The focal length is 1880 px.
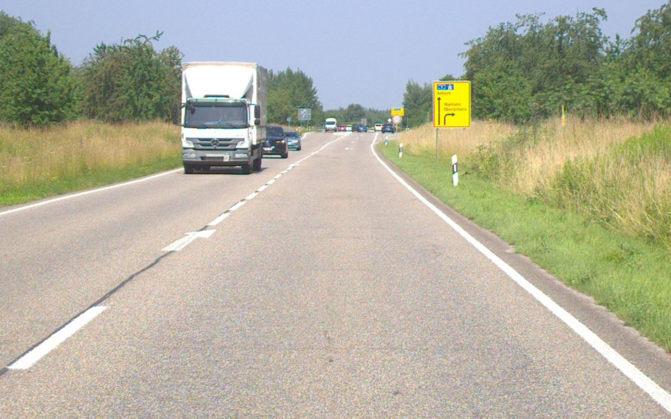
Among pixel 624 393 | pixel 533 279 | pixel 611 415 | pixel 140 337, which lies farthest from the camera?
pixel 533 279

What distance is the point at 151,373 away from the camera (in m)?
11.8

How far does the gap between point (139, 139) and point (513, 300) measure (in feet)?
208

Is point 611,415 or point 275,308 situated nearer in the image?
point 611,415

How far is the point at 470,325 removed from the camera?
585 inches

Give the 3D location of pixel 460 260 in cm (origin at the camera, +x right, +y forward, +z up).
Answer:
(144, 2171, -59)

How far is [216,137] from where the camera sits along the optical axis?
63.9m

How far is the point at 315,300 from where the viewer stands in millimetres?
16531

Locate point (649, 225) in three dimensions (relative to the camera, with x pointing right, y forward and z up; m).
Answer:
(4.33, 25.90, -0.22)

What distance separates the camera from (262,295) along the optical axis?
17155 mm

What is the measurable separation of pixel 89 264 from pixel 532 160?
30.1 meters

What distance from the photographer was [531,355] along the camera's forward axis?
1284 cm

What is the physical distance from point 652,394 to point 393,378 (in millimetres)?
1642

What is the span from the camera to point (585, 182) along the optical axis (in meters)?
36.4

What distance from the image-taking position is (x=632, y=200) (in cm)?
2934

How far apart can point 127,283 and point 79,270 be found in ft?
5.60

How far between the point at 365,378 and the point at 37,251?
38.0 ft

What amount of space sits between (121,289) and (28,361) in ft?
17.6

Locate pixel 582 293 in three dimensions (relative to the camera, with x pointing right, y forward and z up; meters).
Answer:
(2.32, 17.69, -0.79)

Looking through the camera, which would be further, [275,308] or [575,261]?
[575,261]

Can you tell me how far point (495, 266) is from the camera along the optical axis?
20.7 meters

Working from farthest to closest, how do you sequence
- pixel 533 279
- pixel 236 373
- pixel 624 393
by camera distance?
pixel 533 279 → pixel 236 373 → pixel 624 393
